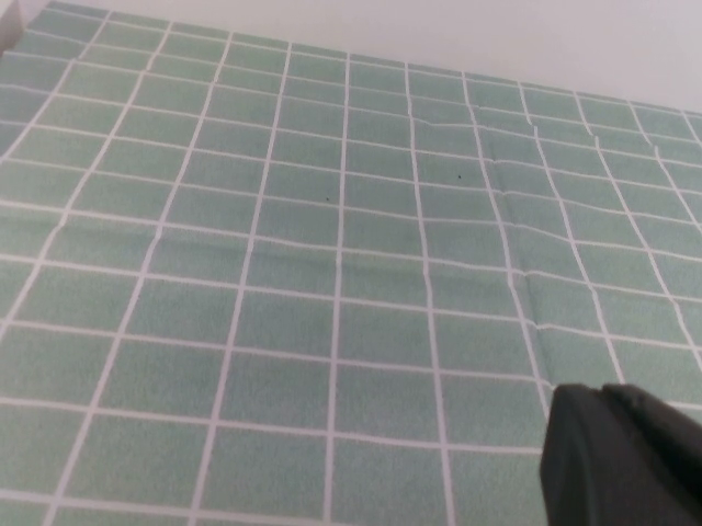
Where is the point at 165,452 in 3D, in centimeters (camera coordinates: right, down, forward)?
(-9.5, 9.2, 33.7)

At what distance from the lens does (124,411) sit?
352 mm

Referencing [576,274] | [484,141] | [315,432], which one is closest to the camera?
[315,432]

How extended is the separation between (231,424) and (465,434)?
126 millimetres

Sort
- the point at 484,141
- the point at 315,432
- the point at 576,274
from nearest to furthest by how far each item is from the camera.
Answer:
1. the point at 315,432
2. the point at 576,274
3. the point at 484,141

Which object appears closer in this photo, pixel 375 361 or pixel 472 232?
pixel 375 361

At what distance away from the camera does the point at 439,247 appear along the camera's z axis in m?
0.491

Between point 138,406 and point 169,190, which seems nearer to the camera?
point 138,406

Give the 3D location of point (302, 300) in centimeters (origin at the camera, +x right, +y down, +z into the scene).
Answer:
(-3.3, 2.0, 43.1)

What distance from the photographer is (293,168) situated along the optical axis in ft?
1.814

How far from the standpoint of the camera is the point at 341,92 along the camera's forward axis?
669mm

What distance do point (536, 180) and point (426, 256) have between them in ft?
0.541

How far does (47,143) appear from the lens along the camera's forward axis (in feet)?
1.716

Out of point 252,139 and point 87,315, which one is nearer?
point 87,315

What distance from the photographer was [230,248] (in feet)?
1.522

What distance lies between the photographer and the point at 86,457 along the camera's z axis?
330 mm

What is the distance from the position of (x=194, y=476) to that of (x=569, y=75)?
59.7 centimetres

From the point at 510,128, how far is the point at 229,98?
271 millimetres

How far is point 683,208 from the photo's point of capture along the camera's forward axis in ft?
1.909

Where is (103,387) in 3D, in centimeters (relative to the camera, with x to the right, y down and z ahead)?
(-13.5, 6.4, 36.2)

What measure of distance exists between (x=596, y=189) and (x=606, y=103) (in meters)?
0.184

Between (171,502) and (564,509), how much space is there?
255 millimetres

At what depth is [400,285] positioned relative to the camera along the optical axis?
453 millimetres
